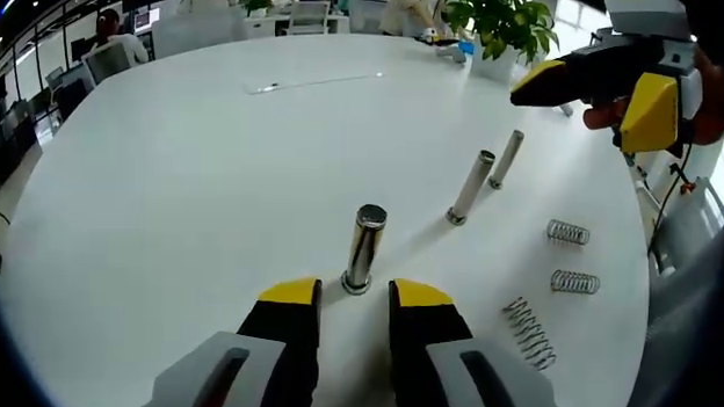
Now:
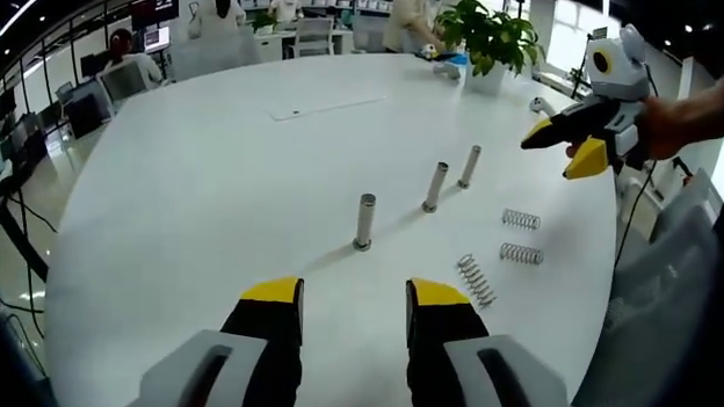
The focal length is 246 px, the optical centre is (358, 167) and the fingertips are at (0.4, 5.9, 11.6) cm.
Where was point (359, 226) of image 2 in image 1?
[352, 258]
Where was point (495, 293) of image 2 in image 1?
[549, 346]
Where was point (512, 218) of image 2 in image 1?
[558, 232]
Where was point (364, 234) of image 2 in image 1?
[362, 271]
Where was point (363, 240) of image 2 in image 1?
[360, 279]
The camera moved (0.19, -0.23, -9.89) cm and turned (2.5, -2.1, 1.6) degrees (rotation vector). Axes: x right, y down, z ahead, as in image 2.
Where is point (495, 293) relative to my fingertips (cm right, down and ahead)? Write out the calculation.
Same point in image 1: (549, 346)
Lens distortion: too large to triangulate
Estimated depth ~ 17.7 cm
Right of the camera ~ 12.4 cm
Down from the camera ~ 11.4 cm
Offset = (right, down, depth) - fingertips = (12.4, 11.4, 17.7) - (0.4, 5.9, 11.6) = (12.0, 5.5, 6.1) cm
Would closing now pinch that exact spot? no
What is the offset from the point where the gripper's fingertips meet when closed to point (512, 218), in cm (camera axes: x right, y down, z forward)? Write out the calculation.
Same point in image 1: (558, 232)
Lens distortion: too large to triangulate
Estimated depth ~ 25.6 cm
Right of the camera ~ 19.0 cm
Down from the camera ~ 6.3 cm
Offset = (right, down, depth) - fingertips = (19.0, 6.3, 25.6) - (0.4, 5.9, 11.6) = (18.6, 0.4, 14.0) cm
Would closing now pinch that exact spot? no
